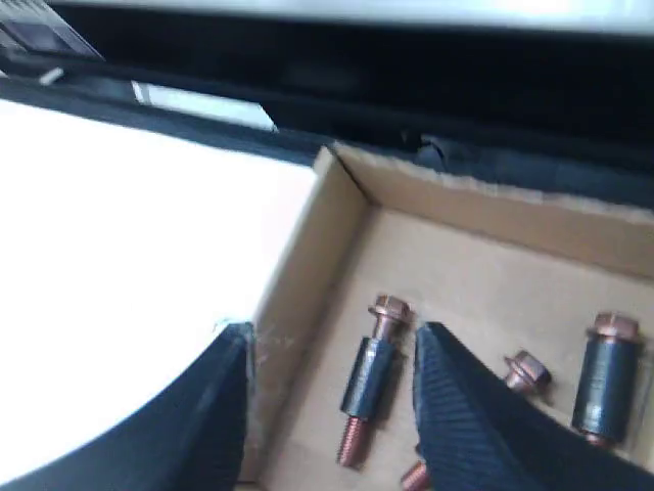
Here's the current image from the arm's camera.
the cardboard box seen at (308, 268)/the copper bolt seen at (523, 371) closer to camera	the copper bolt
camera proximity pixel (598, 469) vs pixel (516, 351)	pixel (598, 469)
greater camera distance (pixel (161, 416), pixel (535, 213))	pixel (535, 213)
